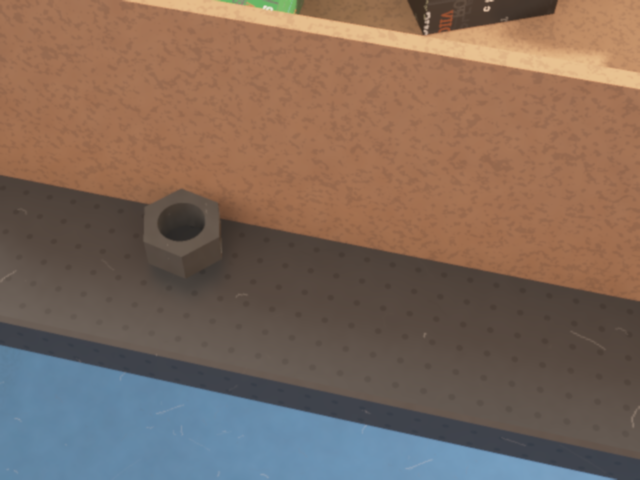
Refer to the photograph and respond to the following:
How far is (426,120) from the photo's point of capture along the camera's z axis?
1.111ft

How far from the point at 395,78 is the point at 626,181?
0.095 metres

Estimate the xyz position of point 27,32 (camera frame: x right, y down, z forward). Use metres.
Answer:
(-0.111, -0.079, 0.350)

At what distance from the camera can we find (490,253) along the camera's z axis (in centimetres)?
39.5

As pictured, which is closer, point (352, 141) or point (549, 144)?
point (549, 144)

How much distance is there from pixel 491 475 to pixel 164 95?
2.911 feet

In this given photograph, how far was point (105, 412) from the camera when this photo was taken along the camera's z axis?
1170 mm

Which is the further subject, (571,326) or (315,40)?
(571,326)

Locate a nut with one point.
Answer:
[176,216]

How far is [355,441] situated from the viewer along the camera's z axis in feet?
3.785

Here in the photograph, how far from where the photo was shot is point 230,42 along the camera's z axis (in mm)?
330

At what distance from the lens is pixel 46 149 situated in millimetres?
408

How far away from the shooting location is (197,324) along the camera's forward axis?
0.387 metres

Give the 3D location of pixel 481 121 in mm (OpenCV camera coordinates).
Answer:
(58, -43, 333)

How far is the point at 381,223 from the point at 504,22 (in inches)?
6.53

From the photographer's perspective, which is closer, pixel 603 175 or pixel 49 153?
pixel 603 175

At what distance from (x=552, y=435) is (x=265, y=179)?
0.512ft

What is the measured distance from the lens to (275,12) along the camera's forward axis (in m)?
0.323
